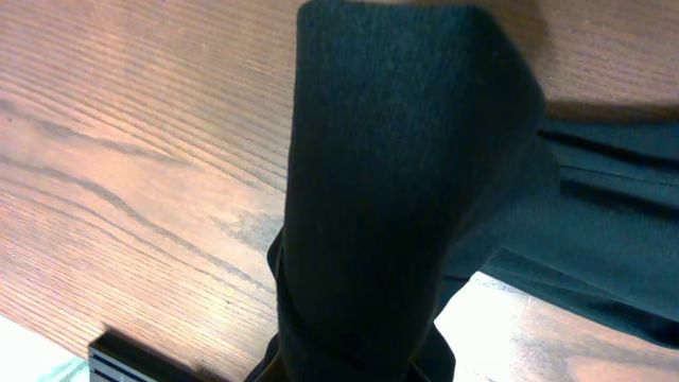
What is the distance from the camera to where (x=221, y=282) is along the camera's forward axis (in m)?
0.275

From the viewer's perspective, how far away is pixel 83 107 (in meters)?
0.263

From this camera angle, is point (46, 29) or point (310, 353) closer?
point (310, 353)

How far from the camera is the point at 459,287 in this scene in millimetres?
209

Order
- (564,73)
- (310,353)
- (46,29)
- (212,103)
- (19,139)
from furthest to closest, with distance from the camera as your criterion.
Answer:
(19,139)
(46,29)
(212,103)
(564,73)
(310,353)

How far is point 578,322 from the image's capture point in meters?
0.199

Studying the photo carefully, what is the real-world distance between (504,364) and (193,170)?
250mm

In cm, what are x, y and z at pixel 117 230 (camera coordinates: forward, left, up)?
(29.3, 19.3, -3.4)

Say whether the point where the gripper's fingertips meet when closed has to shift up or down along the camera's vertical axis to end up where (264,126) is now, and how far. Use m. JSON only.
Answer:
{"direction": "up", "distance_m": 0.075}

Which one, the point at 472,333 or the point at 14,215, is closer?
the point at 472,333

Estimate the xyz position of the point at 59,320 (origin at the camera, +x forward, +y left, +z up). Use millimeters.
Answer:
(362, 300, -138)

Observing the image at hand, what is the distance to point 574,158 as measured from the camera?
0.170 meters

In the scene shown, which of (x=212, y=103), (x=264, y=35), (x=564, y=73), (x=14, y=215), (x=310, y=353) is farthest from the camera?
(x=14, y=215)

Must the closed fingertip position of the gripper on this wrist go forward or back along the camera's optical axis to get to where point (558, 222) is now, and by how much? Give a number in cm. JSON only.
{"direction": "forward", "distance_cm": 8.1}

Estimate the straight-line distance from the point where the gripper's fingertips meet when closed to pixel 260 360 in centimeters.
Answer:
23.1

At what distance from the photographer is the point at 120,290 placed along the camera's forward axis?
316 mm

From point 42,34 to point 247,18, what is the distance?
0.571 feet

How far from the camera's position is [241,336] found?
0.286m

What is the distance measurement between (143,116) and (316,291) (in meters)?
0.227

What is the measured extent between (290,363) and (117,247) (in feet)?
1.007

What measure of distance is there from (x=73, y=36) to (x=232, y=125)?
14.0 cm

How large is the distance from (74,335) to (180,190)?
0.809ft

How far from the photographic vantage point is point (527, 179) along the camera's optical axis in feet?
0.552

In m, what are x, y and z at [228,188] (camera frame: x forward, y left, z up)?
(0.245, 0.081, 0.002)

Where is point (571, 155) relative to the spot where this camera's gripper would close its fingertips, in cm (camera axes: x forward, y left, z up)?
(7.5, -11.5, 5.2)

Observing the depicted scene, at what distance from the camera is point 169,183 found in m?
0.260

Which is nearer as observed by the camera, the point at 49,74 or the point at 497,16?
the point at 497,16
